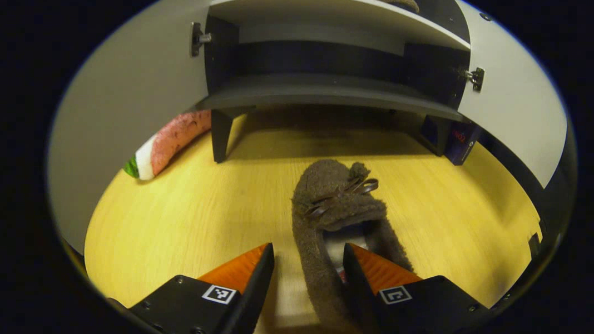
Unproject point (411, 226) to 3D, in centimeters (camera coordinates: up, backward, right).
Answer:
(-9.0, -19.0, 15.2)

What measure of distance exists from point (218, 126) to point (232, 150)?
0.082m

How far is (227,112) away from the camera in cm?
24.2

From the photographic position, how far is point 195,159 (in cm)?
30.2

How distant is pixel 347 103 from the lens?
213mm

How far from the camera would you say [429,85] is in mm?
317

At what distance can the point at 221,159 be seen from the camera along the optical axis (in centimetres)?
28.6

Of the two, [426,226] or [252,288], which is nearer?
[252,288]

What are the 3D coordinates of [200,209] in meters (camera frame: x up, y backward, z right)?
(-0.066, -0.215, -0.136)

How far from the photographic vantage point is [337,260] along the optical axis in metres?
0.150

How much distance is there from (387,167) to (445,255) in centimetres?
20.4

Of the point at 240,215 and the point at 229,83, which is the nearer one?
the point at 240,215

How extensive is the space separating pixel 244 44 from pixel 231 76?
0.411 feet

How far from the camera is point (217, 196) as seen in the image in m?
0.236

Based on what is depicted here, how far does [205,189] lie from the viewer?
0.245 metres

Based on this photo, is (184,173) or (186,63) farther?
(184,173)

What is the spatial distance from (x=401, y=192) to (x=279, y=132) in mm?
279
